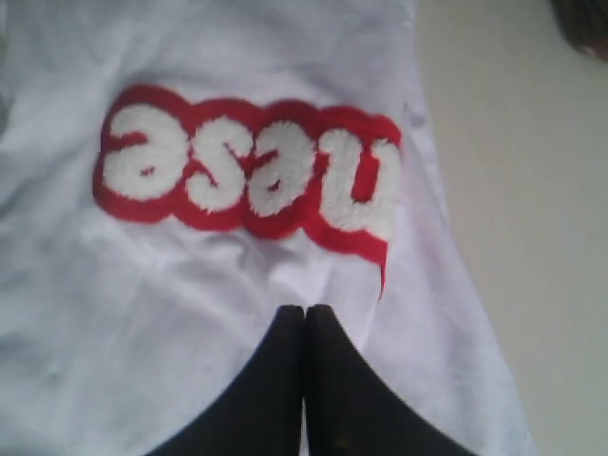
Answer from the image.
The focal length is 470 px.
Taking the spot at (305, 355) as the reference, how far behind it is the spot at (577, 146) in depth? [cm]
17.0cm

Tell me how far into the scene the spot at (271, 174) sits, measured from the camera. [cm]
22.6cm

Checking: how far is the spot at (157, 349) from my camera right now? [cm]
22.4cm

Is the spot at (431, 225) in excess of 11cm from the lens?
yes

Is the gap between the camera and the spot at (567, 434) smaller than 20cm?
no

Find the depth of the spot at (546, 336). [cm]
25.1cm

